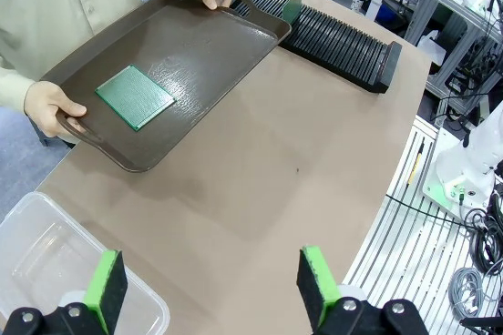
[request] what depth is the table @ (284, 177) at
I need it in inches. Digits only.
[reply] 24.8
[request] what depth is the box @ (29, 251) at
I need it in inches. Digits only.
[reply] 21.8
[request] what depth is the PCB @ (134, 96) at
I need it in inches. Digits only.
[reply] 20.3
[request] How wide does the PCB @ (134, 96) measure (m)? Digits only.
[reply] 0.082
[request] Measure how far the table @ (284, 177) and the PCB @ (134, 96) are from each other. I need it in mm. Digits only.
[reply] 321
